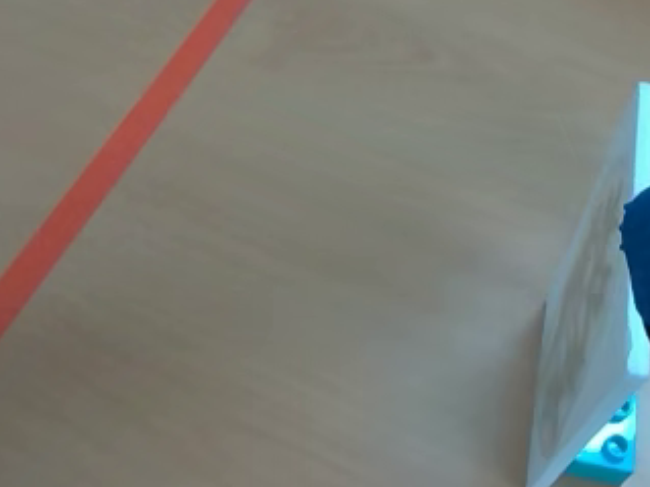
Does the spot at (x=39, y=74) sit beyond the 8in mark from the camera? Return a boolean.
True

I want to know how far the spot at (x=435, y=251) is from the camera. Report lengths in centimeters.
Approximately 38cm

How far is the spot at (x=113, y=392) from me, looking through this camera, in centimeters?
Approximately 36cm

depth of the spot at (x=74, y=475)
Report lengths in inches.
Approximately 13in

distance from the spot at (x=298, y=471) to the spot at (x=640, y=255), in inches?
Approximately 10in

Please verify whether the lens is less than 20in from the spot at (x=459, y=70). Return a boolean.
True

